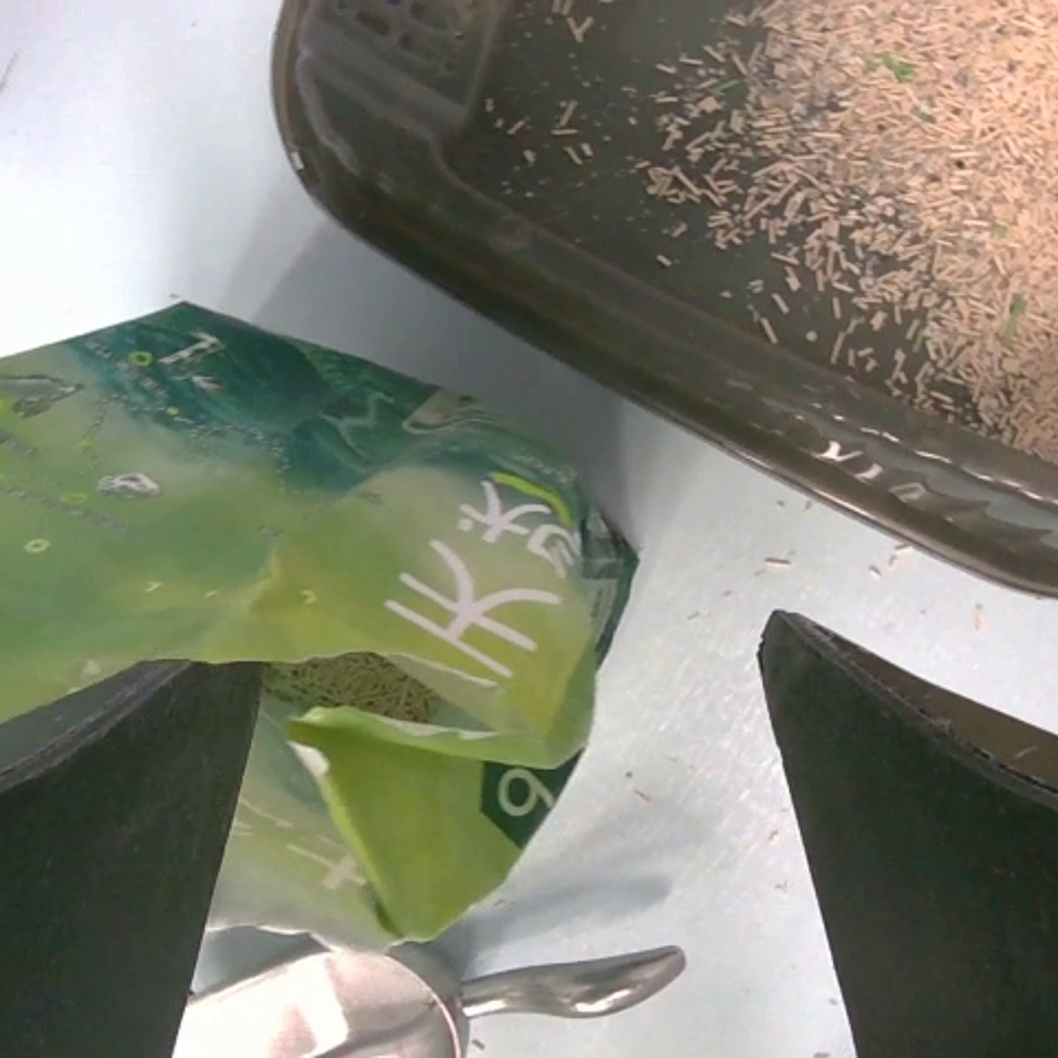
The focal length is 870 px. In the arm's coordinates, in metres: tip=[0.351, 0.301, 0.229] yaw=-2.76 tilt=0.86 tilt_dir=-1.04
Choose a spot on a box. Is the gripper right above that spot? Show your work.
Box: pixel (684, 373)
Where the gripper would land: (535, 610)
Error right in the image ≈ 0.032 m
Error up in the image ≈ 0.061 m
Image right, in the arm's axes = (cos(yaw), sin(yaw)) = (cos(-2.76), sin(-2.76)) = (-0.928, -0.372)
Image up, in the arm's axes = (-sin(yaw), cos(yaw)) = (0.372, -0.928)
Move = error right · image right + error up · image up = 0.032 · (-0.928, -0.372) + 0.061 · (0.372, -0.928) = (-0.007, -0.069) m
New position = tip + move = (0.351, 0.301) + (-0.007, -0.069) = (0.344, 0.232) m
Distance to move = √((-0.007)² + (-0.069)²) = 0.069 m
Lined up (within 0.02 m)? 0.069 ≥ 0.02, so no
